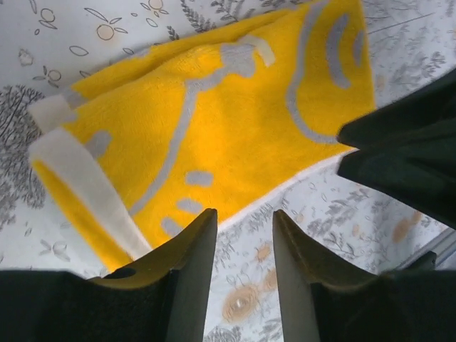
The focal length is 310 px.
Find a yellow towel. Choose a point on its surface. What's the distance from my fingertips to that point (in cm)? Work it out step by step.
Where the fingertips would meet: pixel (243, 214), depth: about 14.9 cm
Yellow towel: pixel (194, 125), depth: about 19.0 cm
Forward = object depth - fingertip depth = 19.0 - 14.9 = 4.1 cm
Right of the fingertips: about -3.1 cm
Down from the fingertips: about -5.0 cm
Total distance = sqrt(forward^2 + right^2 + down^2) = sqrt(4.1^2 + (-3.1)^2 + (-5.0)^2) = 7.2 cm
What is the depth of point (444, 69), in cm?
36.8
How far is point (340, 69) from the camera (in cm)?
23.3
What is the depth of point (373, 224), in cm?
38.3
